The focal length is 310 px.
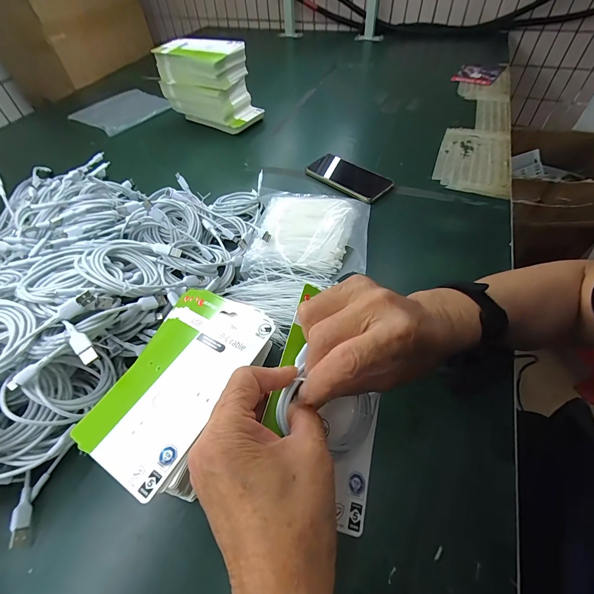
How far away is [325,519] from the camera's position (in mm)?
166

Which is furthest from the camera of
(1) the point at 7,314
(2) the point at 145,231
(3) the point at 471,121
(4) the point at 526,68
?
(4) the point at 526,68

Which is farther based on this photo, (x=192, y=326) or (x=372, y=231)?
(x=372, y=231)

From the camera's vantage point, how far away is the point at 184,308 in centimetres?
34.3

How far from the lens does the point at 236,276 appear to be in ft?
1.485

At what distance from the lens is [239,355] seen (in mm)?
305

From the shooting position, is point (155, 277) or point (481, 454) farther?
point (155, 277)

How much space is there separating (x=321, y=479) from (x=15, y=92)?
1619 mm

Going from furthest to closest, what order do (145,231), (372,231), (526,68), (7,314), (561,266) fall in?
(526,68)
(372,231)
(145,231)
(561,266)
(7,314)

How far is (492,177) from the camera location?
21.79 inches

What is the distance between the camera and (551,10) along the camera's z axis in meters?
0.795

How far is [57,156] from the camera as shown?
1.297 m

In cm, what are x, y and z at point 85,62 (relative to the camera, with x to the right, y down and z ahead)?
(-69.5, -76.7, 101.5)

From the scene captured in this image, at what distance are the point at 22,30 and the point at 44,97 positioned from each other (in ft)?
0.753

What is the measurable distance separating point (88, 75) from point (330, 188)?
1.039 metres

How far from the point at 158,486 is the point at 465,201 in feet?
1.867

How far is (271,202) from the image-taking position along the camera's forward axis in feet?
1.670

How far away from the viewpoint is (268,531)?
0.153 metres

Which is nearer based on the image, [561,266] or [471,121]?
[561,266]

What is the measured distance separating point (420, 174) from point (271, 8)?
102.0 cm

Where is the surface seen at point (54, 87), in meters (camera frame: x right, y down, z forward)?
(-0.816, -0.706, 1.041)

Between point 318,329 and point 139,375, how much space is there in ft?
0.625

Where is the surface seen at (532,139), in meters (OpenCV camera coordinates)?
(0.791, -0.531, 1.059)
